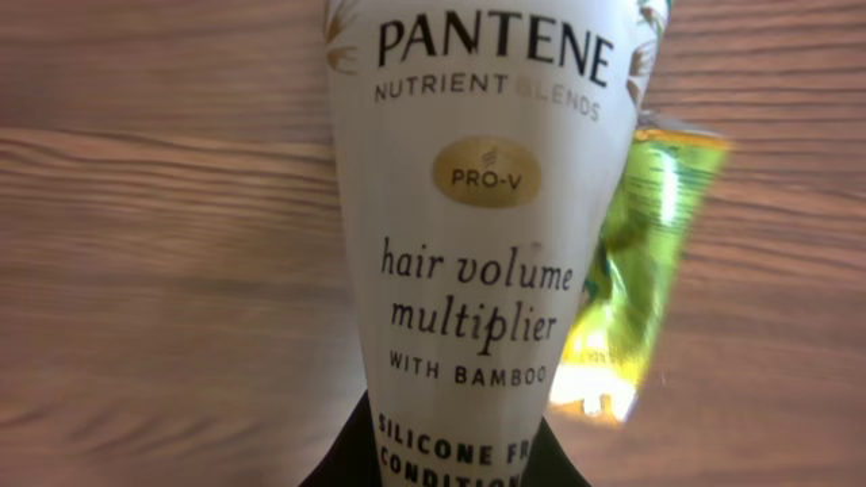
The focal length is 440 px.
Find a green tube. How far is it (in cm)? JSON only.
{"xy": [678, 153], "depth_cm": 15.7}
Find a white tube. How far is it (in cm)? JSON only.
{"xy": [489, 88], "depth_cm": 5.4}
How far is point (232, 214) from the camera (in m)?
0.23
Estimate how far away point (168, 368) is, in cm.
25.4
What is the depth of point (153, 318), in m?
0.24
